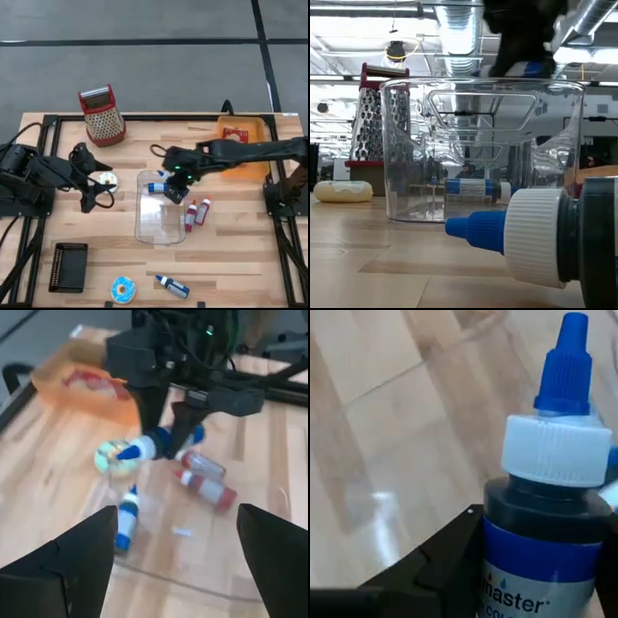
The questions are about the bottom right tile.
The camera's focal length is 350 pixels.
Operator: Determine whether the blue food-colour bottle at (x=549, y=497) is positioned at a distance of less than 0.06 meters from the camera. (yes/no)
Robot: No.
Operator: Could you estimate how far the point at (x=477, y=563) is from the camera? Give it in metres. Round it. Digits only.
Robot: 0.09
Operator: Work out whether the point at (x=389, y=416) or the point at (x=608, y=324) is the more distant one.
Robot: point at (x=389, y=416)
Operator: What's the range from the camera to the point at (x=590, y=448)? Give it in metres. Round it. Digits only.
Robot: 0.08
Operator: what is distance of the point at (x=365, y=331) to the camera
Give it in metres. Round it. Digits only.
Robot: 0.34
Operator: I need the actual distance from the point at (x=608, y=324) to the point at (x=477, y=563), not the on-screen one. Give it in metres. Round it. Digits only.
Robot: 0.26
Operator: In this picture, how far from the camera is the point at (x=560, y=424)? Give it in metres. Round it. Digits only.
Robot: 0.08
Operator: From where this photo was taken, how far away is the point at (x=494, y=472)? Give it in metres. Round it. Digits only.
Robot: 0.29
